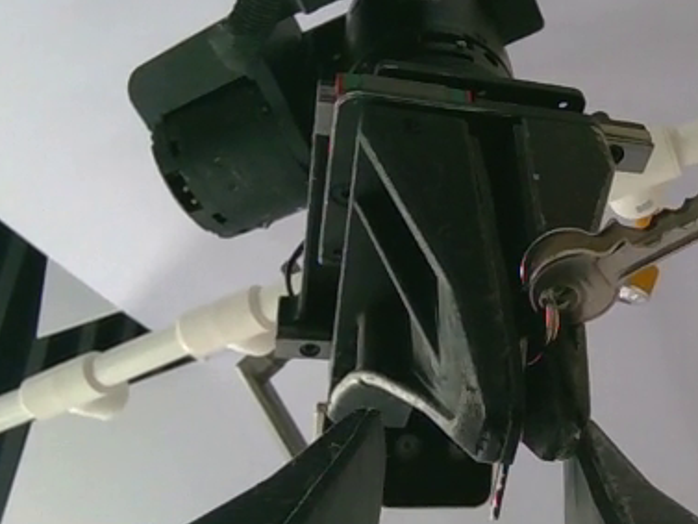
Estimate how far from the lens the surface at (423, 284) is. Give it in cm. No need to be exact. 16cm, roughly.
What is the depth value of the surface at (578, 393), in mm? The surface at (578, 393) sits about 121mm away.
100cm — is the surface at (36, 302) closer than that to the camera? No.
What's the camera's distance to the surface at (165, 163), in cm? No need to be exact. The camera is 28cm from the surface at (165, 163).
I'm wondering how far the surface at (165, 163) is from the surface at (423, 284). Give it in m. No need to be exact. 0.14m or so.
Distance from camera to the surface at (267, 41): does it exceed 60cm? No.
